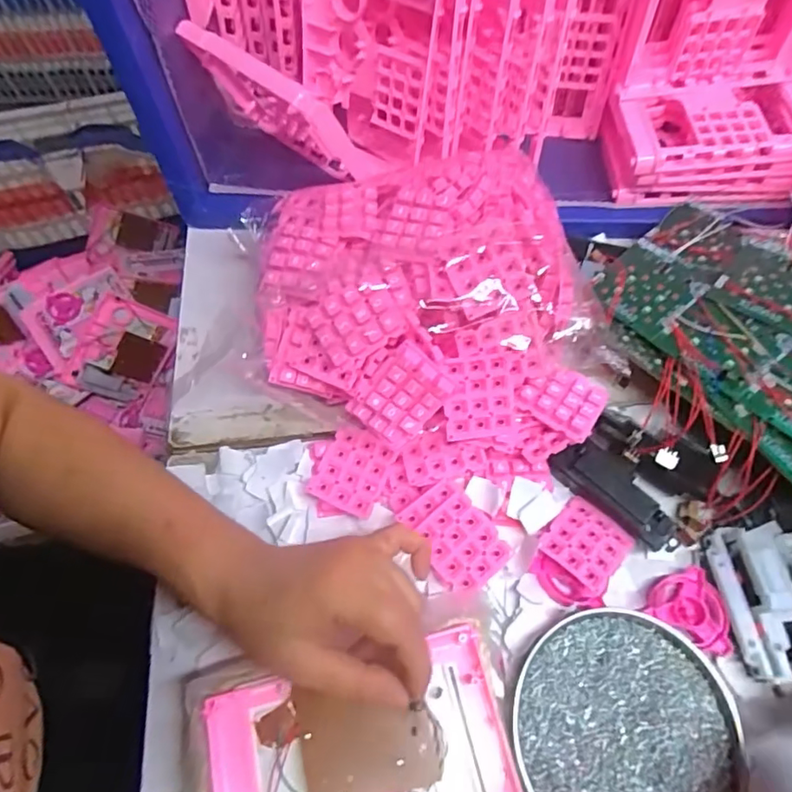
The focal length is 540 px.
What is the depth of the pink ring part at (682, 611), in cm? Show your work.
Opposite edges: (647, 591), (733, 650)
True size ≈ 7.0 cm
Size in the image = √((733 − 647)² + (650 − 591)²) = 104 px
Depth = focal length × true size ÷ size in the image = 540 × 7.0 ÷ 104 = 36.3 cm
